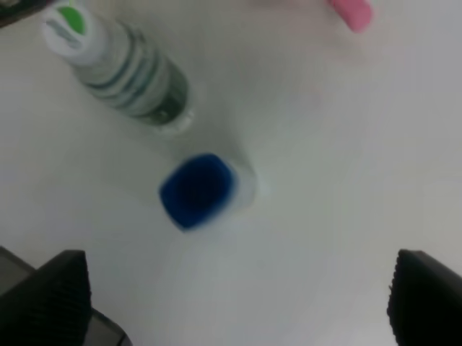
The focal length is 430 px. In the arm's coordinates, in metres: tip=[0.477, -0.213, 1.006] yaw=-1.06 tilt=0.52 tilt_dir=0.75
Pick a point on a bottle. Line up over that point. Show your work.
Bottle: at (116, 61)
Where the gripper would land: (276, 243)
Offset right in the picture ≈ -0.093 m
Offset up in the picture ≈ 0.120 m
Picture right, in the arm's axes = (cos(yaw), sin(yaw)) = (cos(-1.06), sin(-1.06)) = (0.489, -0.872)
Picture up, in the arm's axes = (-sin(yaw), cos(yaw)) = (0.872, 0.489)
Move = offset right · picture right + offset up · picture up = -0.093 · (0.489, -0.872) + 0.120 · (0.872, 0.489) = (0.059, 0.140) m
Target = tip + move = (0.477, -0.213) + (0.059, 0.140) = (0.536, -0.073) m
Length of the move = √(0.059² + 0.140²) = 0.152 m
Already lined up (within 0.02 m)? 0.152 ≥ 0.02, so no
